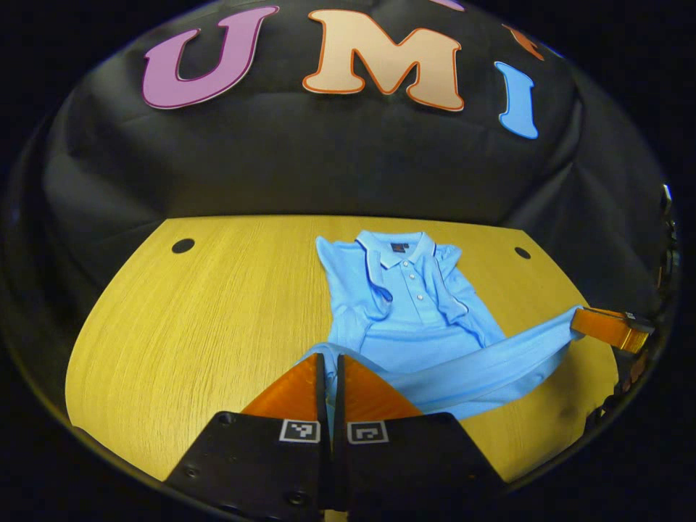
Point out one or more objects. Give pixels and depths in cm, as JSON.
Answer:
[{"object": "light blue polo shirt", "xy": [408, 304], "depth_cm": 32.2}, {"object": "black cloth wall", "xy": [307, 166], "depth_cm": 42.8}, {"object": "wooden counter", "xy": [198, 326], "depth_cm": 25.7}]

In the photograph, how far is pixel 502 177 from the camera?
46.5 centimetres

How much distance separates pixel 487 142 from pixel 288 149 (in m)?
0.440

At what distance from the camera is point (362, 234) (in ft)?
1.481

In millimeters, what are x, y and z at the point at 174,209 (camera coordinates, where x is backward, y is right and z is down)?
(-447, -430, -149)

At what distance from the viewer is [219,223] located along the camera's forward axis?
47.3 cm

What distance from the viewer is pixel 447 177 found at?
472mm

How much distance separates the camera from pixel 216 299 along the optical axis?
0.303 meters

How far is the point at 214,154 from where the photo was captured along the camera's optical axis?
0.365 meters

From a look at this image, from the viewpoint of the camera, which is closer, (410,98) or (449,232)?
(410,98)

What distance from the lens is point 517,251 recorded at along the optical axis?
0.492 m

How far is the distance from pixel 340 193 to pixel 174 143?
15.45 inches

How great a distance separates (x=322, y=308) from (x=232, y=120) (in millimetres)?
415

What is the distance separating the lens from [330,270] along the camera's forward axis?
0.348 m

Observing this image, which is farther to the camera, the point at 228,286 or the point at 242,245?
the point at 242,245

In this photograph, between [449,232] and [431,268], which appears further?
[449,232]

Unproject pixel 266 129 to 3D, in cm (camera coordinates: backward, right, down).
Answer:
(-34.7, -14.7, -28.0)

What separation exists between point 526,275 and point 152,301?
74.3cm
